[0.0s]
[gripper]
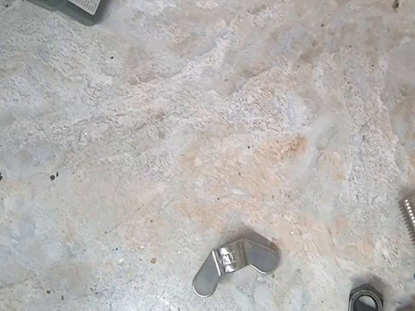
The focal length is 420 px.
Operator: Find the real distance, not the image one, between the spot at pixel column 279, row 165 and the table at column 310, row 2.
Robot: 11.1 cm.
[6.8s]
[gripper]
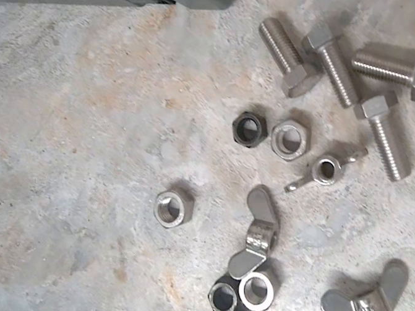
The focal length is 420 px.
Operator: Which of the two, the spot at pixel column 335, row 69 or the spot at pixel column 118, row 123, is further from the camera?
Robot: The spot at pixel column 118, row 123.
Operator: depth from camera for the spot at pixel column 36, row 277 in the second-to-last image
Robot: 34.9 cm.
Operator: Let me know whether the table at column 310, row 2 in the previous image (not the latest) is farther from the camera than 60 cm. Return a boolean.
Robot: False
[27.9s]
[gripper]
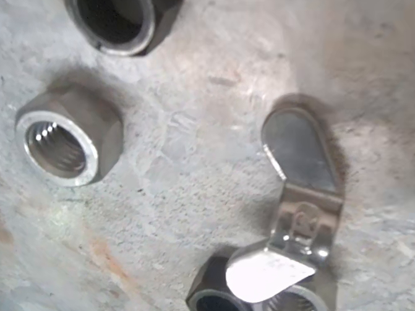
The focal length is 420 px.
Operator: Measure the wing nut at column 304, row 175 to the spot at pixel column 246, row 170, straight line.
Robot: 2.1 cm.
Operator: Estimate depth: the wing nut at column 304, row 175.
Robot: 10.5 cm.
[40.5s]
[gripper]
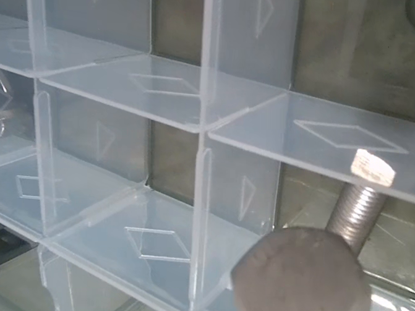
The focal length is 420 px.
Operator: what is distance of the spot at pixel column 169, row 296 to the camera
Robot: 15.9 cm.
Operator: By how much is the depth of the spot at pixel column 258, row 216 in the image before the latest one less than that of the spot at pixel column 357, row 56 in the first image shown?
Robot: 14.0 cm.
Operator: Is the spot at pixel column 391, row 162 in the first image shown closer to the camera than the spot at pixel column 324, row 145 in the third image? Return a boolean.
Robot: False
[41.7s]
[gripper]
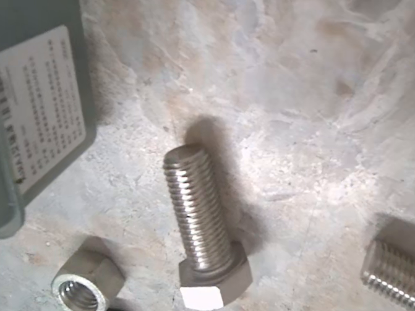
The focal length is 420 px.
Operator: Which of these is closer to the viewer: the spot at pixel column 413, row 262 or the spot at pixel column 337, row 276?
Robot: The spot at pixel column 413, row 262.
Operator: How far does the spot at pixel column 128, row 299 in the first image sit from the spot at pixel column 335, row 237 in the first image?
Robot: 14.9 cm.
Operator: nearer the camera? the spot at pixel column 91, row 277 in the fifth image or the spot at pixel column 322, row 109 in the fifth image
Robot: The spot at pixel column 322, row 109 in the fifth image.
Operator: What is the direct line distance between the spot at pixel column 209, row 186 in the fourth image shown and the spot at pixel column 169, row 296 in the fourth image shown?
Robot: 4.7 cm.
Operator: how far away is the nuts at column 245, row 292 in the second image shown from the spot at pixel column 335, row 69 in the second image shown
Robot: 14.6 cm.
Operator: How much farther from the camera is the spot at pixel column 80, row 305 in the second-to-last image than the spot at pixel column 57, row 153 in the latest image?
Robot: 7.9 cm.
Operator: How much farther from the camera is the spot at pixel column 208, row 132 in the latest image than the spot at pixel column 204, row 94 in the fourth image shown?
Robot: 2.5 cm.
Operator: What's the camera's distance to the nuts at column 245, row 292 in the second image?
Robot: 28.3 cm.
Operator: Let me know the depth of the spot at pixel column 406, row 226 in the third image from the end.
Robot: 11.1 cm.
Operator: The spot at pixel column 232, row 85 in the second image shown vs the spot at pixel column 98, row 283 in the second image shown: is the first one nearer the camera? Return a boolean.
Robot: True
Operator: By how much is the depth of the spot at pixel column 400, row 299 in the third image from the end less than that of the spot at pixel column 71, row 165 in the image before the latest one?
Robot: 6.2 cm.
